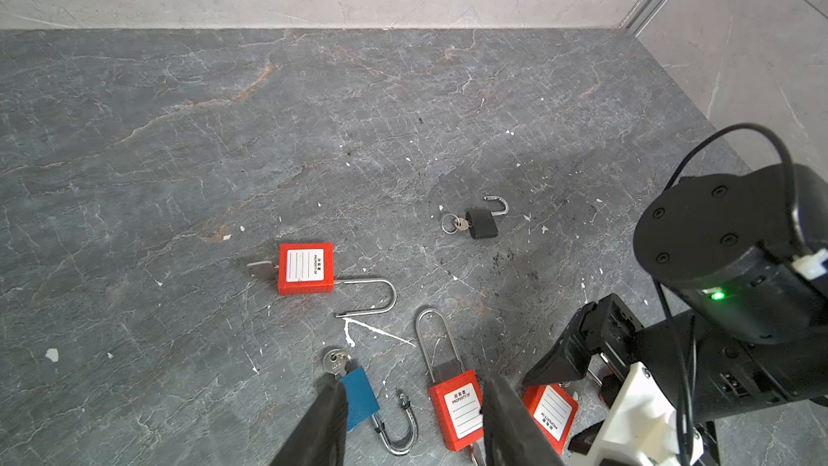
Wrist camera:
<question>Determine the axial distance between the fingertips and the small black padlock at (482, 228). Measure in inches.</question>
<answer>10.0 in more.</answer>
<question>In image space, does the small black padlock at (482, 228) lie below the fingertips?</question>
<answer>No.</answer>
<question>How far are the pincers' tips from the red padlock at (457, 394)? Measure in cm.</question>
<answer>19.7 cm away.</answer>
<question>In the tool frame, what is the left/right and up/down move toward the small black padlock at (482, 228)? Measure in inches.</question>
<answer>Move the gripper 3.1 in to the right and 3.4 in down.</answer>
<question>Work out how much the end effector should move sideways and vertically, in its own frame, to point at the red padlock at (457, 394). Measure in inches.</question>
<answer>The in-plane displacement from the gripper axis to the red padlock at (457, 394) amounts to 1.4 in to the right and 6.1 in down.</answer>
